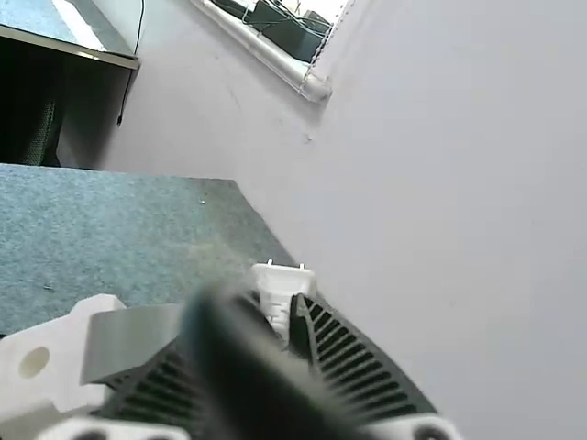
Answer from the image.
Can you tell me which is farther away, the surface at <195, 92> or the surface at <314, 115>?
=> The surface at <195, 92>
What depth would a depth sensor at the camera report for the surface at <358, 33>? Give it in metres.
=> 0.642 m
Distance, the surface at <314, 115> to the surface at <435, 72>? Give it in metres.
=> 0.226 m
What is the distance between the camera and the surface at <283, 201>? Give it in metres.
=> 0.762 m
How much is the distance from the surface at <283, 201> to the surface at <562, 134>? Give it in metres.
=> 0.451 m
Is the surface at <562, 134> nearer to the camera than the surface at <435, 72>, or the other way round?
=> The surface at <562, 134>
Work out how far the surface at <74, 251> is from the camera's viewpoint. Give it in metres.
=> 0.530 m
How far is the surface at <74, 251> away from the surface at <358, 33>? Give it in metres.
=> 0.512 m
